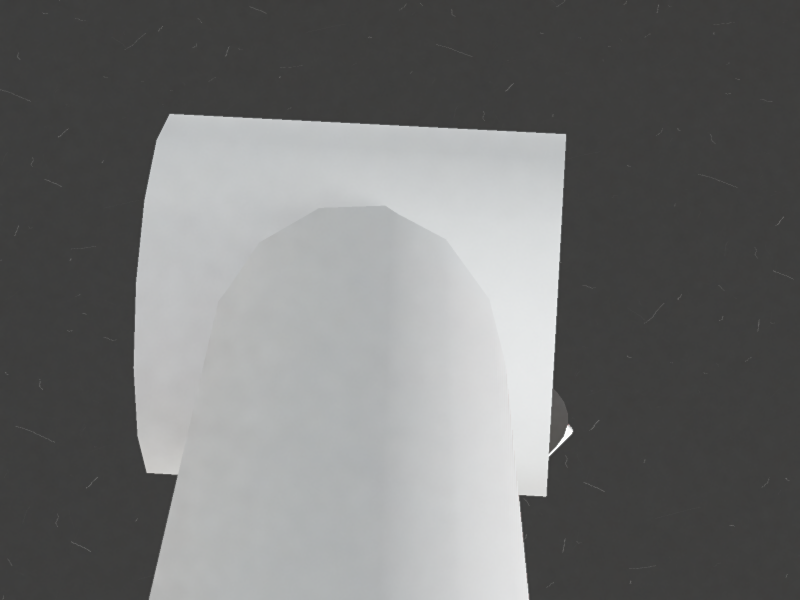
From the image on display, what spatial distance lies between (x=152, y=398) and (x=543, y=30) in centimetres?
223.6

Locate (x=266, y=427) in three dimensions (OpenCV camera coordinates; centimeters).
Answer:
(-2.7, 2.6, 53.9)

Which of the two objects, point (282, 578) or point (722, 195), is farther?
point (722, 195)

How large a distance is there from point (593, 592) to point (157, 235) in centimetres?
173.1

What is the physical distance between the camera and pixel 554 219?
682mm

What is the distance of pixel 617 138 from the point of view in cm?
277.5

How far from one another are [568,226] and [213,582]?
2228 mm

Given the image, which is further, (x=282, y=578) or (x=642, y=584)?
(x=642, y=584)

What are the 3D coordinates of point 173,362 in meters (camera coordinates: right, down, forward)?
(-0.059, 0.016, 0.684)

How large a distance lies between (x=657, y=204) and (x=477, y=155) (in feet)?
6.647

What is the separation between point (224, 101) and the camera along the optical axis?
281.7cm

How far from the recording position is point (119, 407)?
2.528 metres

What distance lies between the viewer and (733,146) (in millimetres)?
2766

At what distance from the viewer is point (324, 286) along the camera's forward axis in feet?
2.036

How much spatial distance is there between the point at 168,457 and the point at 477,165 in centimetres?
11.4

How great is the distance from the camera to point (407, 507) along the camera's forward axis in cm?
49.8

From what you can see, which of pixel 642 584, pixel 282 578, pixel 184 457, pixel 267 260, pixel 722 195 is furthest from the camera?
pixel 722 195

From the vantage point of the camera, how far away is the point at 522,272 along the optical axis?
0.678 metres

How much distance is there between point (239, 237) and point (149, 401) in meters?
0.049

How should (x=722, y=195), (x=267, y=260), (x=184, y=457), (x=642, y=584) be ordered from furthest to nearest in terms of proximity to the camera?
1. (x=722, y=195)
2. (x=642, y=584)
3. (x=267, y=260)
4. (x=184, y=457)

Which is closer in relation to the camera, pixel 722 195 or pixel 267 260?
pixel 267 260

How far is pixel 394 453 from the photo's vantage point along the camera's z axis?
521 mm

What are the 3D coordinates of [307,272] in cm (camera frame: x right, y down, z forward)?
(-2.2, -0.7, 63.3)
